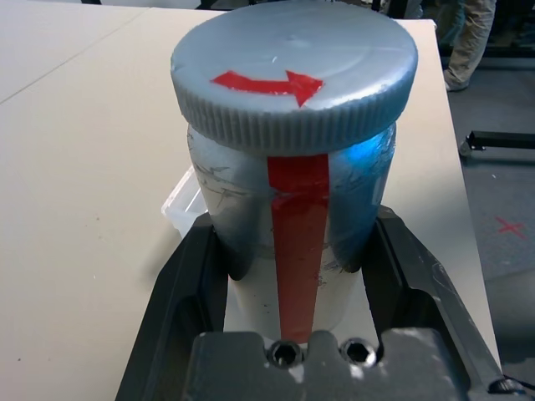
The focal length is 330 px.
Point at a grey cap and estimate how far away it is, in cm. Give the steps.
Location: (282, 78)
Endpoints: (173, 84), (415, 71)
Size in pixels = √((415 - 173)² + (84 - 71)²) = 242 px
True size ≈ 4.8 cm
Depth = focal length × true size / size in pixels = 330 × 4.8 / 242 = 6.5 cm
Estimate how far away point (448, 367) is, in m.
0.06
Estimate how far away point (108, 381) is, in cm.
19.8
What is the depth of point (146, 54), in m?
0.53
